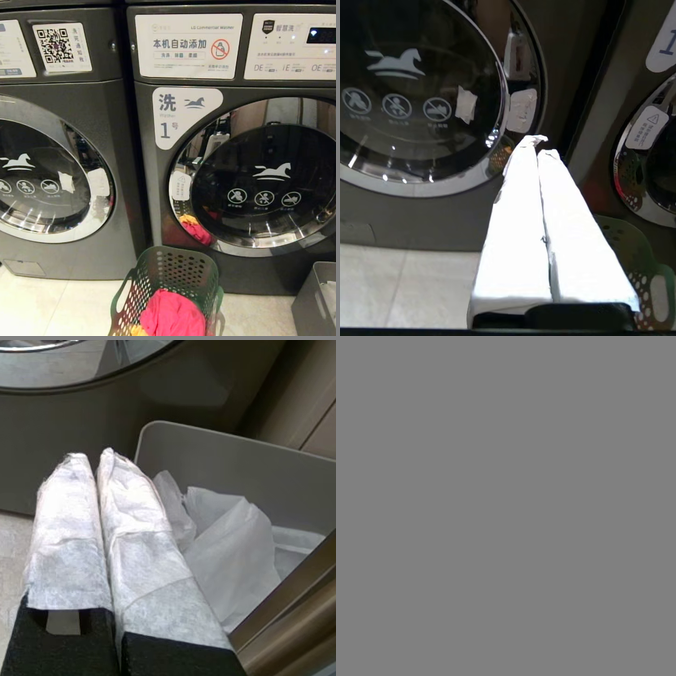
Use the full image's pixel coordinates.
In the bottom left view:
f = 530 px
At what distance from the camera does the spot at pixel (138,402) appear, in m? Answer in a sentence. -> The distance from the camera to the spot at pixel (138,402) is 0.654 metres.
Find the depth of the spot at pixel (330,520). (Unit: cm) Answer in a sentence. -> The distance between the lens and the spot at pixel (330,520) is 77.2 centimetres.
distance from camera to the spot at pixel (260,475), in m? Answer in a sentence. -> The distance from the camera to the spot at pixel (260,475) is 0.709 metres.
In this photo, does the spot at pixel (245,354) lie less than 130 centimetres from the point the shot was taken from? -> Yes
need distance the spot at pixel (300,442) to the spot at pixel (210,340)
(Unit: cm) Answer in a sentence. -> A straight line from the spot at pixel (300,442) to the spot at pixel (210,340) would be 18.1 centimetres long.
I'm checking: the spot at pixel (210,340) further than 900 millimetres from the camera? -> No
